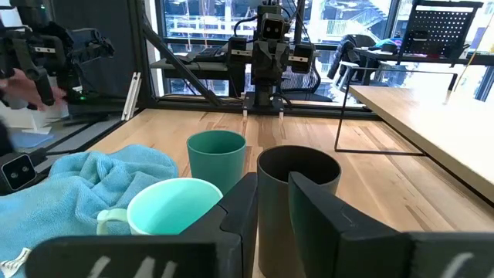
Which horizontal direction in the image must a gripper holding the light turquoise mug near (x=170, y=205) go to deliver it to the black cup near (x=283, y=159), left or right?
right

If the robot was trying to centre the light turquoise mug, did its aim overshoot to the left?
no

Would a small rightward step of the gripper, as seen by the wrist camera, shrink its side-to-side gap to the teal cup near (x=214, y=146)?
no

